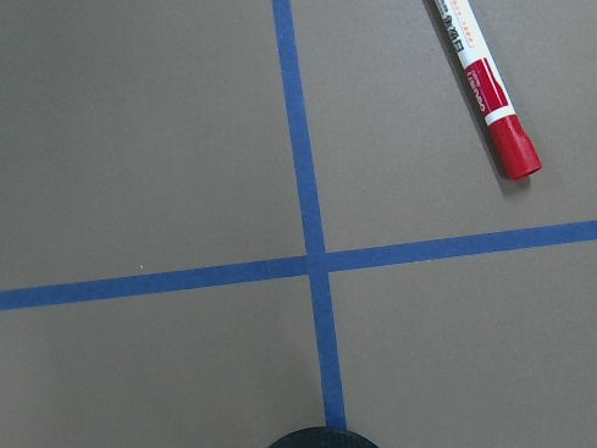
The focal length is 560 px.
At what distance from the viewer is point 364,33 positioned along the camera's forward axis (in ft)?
1.015

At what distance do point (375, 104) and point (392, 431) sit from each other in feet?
0.554

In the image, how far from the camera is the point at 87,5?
1.054 feet

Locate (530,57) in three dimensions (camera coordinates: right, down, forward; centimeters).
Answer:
(12.5, -9.0, 30.2)

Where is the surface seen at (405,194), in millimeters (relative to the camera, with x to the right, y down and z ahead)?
(56, -15, 293)

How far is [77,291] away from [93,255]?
0.065 ft

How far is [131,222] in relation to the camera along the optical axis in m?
0.299

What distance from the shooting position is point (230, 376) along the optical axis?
282mm

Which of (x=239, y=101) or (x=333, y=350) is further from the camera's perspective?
(x=239, y=101)

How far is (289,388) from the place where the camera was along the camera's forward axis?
0.280m

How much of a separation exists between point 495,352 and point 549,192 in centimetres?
8.8

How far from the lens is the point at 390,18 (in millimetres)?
310

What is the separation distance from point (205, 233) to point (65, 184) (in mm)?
80

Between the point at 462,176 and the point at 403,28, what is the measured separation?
88 mm

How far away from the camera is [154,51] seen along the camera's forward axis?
314 millimetres

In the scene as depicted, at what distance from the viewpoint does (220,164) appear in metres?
0.301

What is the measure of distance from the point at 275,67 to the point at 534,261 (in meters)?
0.171

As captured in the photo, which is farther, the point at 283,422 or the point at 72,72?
the point at 72,72

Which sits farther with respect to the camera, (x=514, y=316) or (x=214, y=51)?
(x=214, y=51)

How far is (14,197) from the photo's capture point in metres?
0.305

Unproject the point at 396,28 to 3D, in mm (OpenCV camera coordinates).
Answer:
(53, -107, 309)
